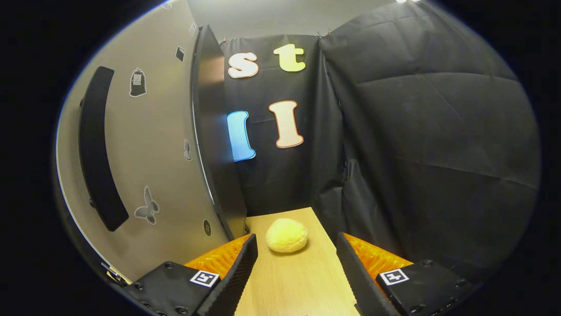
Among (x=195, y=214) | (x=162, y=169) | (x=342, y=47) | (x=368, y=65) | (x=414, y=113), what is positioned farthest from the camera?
(x=342, y=47)

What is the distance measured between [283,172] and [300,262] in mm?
240

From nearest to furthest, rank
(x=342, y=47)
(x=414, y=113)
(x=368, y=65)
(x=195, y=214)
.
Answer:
(x=195, y=214), (x=414, y=113), (x=368, y=65), (x=342, y=47)

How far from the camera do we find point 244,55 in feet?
1.111

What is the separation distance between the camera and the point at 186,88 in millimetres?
112

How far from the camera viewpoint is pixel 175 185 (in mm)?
94

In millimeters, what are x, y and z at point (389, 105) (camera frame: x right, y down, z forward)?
(169, -98, 205)

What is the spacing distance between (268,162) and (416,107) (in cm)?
31.5

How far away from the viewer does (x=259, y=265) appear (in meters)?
0.168

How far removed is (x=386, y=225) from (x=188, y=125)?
358 mm

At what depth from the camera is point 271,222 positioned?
0.285 m

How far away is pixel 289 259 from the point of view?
0.174m

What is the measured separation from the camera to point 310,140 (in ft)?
1.246

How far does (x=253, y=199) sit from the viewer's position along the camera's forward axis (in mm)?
375

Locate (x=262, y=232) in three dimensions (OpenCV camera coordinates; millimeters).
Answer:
(-34, 142, 252)

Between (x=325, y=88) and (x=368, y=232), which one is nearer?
(x=368, y=232)

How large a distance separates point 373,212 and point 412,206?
0.101 meters

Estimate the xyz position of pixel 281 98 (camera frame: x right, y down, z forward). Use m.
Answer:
(-0.001, -0.158, 0.361)

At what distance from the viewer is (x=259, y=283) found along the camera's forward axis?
0.438 ft

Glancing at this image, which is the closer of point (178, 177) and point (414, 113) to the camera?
point (178, 177)

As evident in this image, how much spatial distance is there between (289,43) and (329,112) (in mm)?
258

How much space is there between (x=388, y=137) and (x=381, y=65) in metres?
0.144

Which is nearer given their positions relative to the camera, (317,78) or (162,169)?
(162,169)
